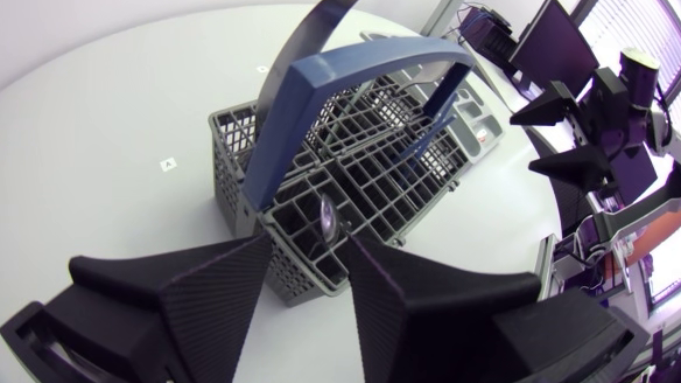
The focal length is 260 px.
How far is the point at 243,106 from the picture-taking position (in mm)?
182

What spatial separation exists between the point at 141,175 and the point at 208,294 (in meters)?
0.260

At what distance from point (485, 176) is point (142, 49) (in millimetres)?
703

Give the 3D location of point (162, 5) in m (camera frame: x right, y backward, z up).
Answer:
(-0.370, -0.355, 0.384)

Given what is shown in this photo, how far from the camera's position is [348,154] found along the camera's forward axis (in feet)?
0.635

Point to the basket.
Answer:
(348,178)

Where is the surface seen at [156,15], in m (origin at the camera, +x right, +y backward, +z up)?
(-0.386, -0.364, 0.365)

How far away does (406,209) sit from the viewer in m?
0.199

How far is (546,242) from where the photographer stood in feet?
1.474

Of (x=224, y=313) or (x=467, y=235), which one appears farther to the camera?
(x=467, y=235)

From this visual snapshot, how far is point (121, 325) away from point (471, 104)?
0.695m

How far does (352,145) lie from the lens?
0.198 m

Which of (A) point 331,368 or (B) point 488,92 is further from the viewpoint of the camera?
(B) point 488,92

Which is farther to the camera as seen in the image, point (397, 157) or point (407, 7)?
point (407, 7)

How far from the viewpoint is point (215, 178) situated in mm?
219

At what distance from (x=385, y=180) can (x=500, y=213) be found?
1.252 ft

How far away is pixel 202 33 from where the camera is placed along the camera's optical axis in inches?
15.33

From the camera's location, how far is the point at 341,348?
0.234 m
